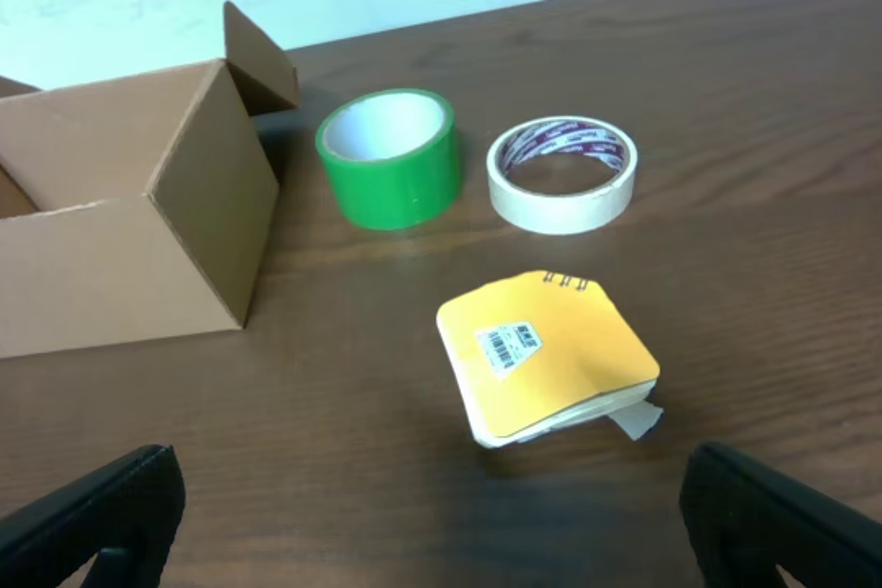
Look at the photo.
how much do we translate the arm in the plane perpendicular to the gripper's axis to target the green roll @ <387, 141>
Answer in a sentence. 30 mm left and 13 mm up should do it.
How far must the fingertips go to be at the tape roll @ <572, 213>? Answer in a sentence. I'd put it at 236 mm.
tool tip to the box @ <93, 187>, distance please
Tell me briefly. 384 mm.
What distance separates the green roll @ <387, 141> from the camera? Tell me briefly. Close to 369 mm.
